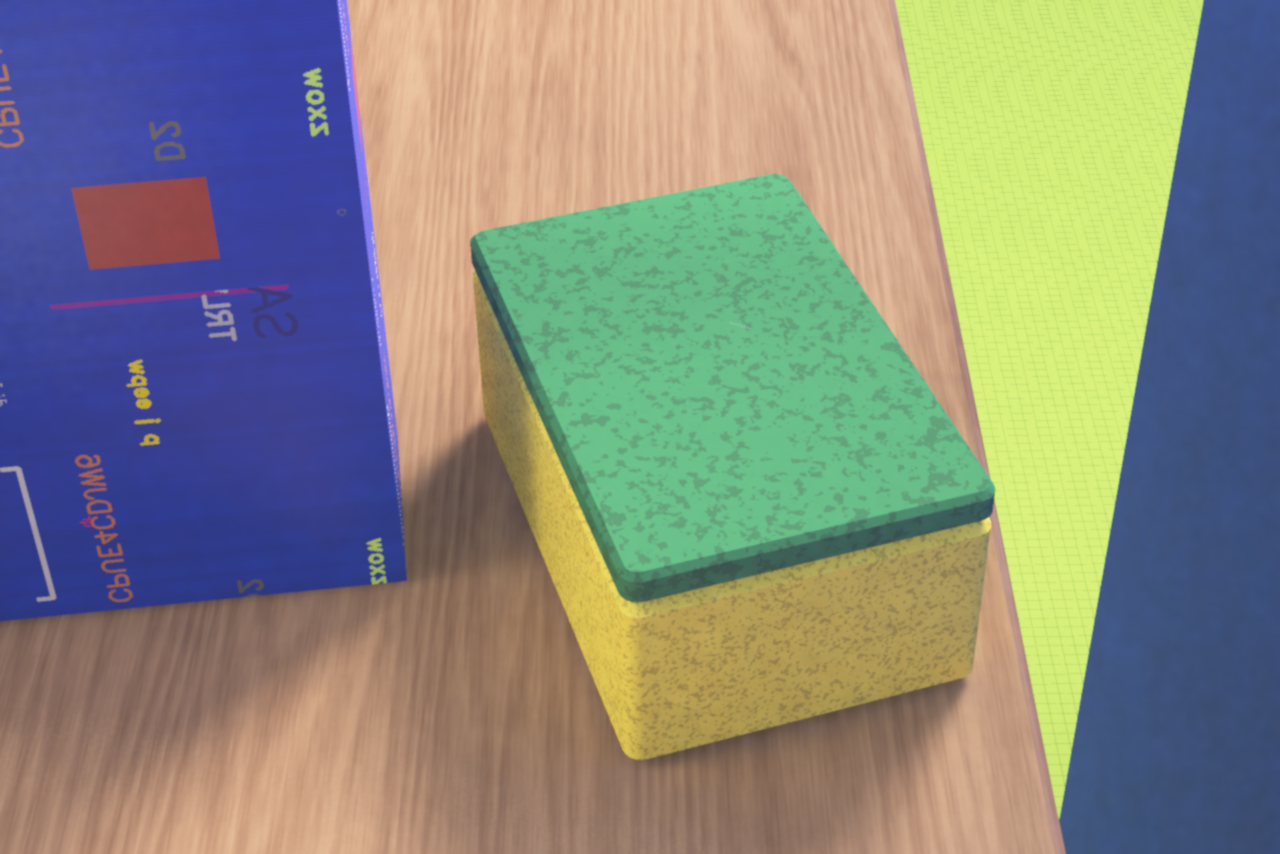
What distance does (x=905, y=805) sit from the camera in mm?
317

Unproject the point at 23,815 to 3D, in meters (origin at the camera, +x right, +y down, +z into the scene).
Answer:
(-0.091, 0.058, 0.318)

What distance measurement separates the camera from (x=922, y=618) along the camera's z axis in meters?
0.321

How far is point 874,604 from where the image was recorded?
31.6 centimetres

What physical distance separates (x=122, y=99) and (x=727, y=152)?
18.4 cm

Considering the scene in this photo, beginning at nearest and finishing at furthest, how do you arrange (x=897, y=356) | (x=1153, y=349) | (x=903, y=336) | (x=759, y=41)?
(x=897, y=356)
(x=903, y=336)
(x=759, y=41)
(x=1153, y=349)

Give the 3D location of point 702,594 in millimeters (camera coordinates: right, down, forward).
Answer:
(9, 24, 304)

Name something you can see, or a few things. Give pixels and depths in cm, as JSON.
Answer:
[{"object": "sponge", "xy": [727, 463], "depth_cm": 31.4}]

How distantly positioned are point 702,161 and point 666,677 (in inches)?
6.46

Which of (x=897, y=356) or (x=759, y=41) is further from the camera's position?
(x=759, y=41)

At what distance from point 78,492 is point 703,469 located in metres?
0.098

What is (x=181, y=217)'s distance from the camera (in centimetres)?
30.2

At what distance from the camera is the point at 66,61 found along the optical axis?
0.931ft

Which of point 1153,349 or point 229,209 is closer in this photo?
point 229,209

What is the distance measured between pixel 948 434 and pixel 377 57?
8.30 inches

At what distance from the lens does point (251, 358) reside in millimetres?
319

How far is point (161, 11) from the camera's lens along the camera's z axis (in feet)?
0.921

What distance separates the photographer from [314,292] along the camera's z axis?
31.3 centimetres
